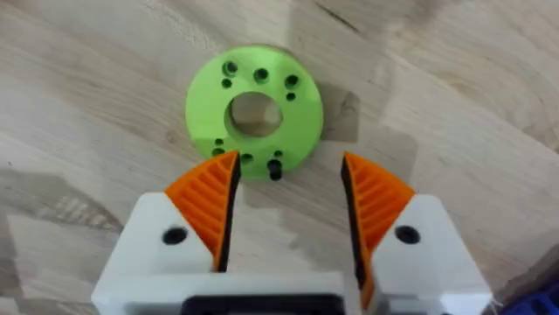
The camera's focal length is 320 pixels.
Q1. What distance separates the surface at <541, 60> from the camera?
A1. 0.206 metres

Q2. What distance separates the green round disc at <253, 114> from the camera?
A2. 0.219 metres

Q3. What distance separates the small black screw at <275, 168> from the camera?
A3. 0.214 metres

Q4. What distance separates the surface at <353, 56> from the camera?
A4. 0.206 metres

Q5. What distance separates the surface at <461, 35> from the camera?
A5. 0.200 metres

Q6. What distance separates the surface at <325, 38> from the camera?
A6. 0.201 metres

